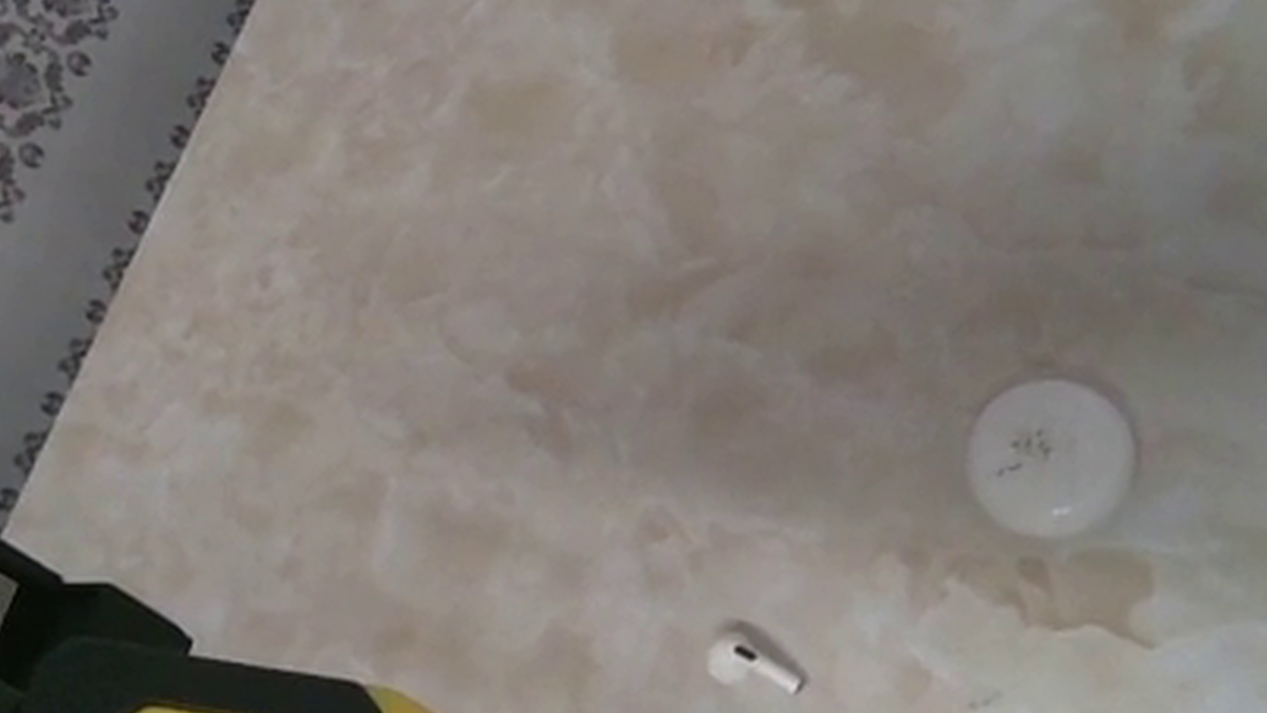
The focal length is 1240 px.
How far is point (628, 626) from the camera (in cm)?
44.0
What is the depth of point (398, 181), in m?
0.59
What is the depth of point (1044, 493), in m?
0.37
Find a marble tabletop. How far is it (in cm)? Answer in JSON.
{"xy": [912, 26], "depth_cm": 47.9}
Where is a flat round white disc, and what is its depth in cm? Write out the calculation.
Position in the image: (1054, 459)
Opposite edges: (969, 459), (1136, 459)
Apparent size = 1136 − 969 = 167 px
Real size ≈ 4.8 cm
Distance from the camera = focal length × real size ÷ apparent size = 1240 × 4.8 ÷ 167 = 35.6 cm
